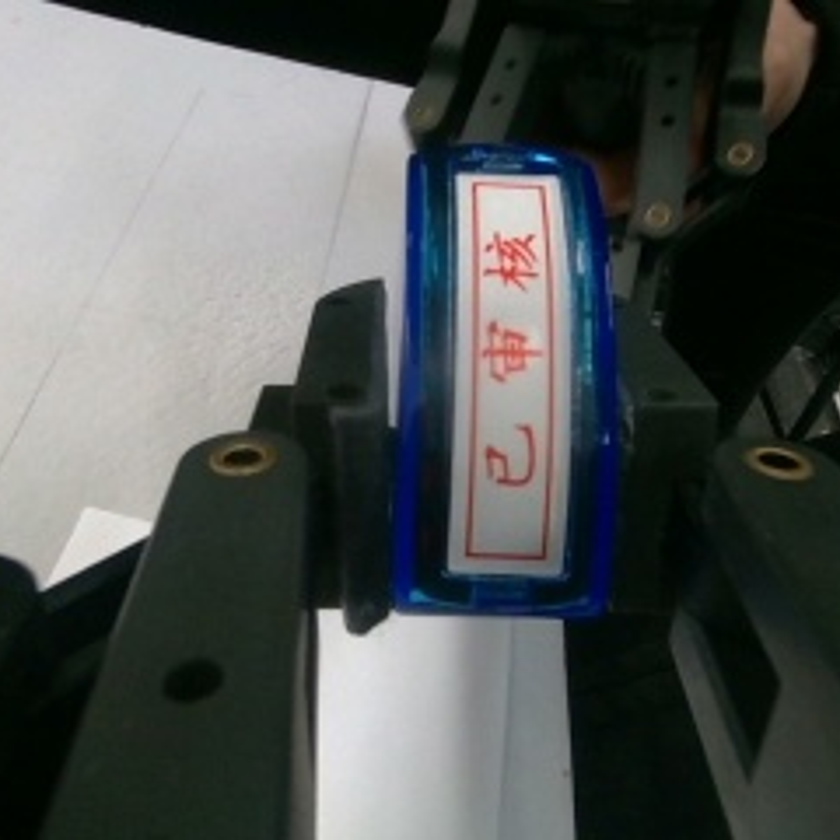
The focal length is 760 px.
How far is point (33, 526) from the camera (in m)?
0.244
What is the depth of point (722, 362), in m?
0.444
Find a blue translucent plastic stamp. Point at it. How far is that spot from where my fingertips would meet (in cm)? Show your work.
Where the fingertips would meet: pixel (449, 387), depth ≈ 10.8 cm
Blue translucent plastic stamp: pixel (505, 418), depth ≈ 8.5 cm
Ahead = object depth - fingertip depth = 8.5 - 10.8 = -2.3 cm
Right of the fingertips ≈ 0.5 cm
Down from the fingertips ≈ 0.4 cm
Distance = √(ahead² + right² + down²) = √((-2.3)² + 0.5² + 0.4²) = 2.4 cm
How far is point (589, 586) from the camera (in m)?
0.087
